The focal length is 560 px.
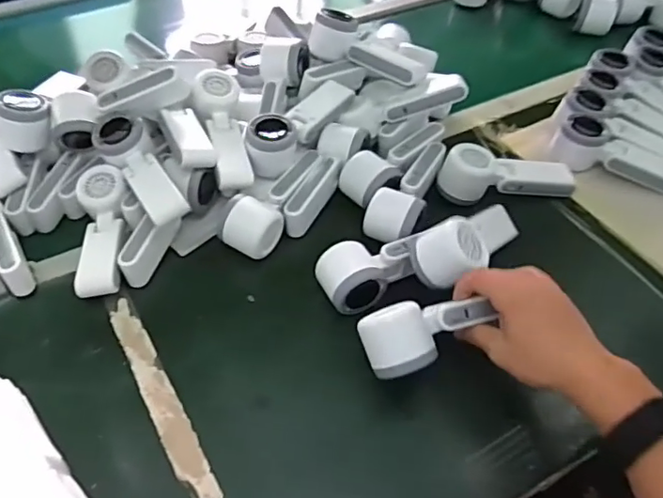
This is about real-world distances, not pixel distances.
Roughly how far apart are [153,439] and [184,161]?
291 mm

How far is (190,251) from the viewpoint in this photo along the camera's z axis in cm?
60.8

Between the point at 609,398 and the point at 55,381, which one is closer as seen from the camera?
the point at 609,398

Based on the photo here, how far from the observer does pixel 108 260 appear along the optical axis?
56.0cm

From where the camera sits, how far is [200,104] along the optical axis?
26.18 inches

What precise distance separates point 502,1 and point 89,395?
1022mm

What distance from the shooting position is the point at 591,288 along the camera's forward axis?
647 mm

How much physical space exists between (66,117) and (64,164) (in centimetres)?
5.6

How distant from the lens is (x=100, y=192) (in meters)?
0.602

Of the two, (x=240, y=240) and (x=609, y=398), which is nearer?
(x=609, y=398)

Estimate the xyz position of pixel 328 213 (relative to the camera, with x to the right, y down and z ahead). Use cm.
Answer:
(-0.6, -4.1, 66.5)

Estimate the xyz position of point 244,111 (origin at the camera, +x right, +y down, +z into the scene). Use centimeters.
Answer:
(-11.1, -17.2, 70.0)

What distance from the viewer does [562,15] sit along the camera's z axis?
1019 mm

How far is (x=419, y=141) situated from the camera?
0.707m

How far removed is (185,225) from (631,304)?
1.602 feet

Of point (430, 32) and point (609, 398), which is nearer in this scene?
point (609, 398)

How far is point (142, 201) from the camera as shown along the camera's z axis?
575 mm

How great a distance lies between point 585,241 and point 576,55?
0.487 metres

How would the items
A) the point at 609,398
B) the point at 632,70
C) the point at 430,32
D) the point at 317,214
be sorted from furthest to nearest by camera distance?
the point at 430,32 > the point at 632,70 > the point at 317,214 > the point at 609,398

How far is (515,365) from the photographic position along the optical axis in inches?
18.53

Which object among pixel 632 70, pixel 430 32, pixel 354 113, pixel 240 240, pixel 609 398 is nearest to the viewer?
pixel 609 398

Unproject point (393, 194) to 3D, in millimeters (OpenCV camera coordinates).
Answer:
(64, -59, 612)

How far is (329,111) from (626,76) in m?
0.438
